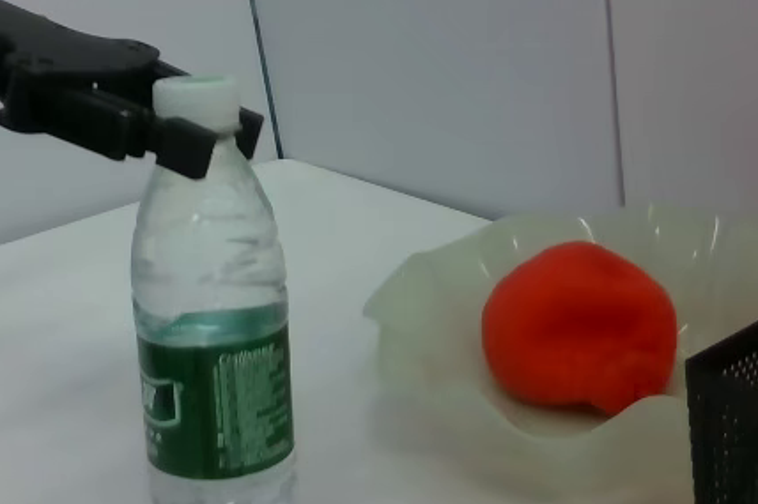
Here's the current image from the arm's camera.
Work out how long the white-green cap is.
About 0.031 metres, I think.

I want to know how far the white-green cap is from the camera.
Roughly 0.394 metres from the viewpoint.

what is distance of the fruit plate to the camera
Depth: 0.516 metres.

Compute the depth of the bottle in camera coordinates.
Roughly 0.396 metres from the viewpoint.

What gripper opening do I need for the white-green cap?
Maybe 0.018 metres.

